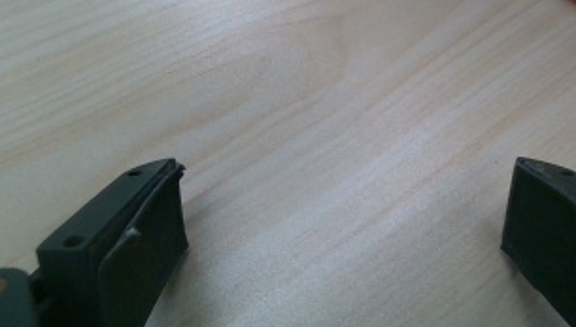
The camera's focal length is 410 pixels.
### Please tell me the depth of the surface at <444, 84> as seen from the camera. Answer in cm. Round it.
12 centimeters

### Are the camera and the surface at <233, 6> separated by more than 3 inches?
yes

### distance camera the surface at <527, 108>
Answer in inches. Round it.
5 inches

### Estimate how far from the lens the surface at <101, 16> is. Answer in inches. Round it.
6 inches

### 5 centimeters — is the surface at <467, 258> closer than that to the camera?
no

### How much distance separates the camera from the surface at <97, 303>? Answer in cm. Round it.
6 centimeters

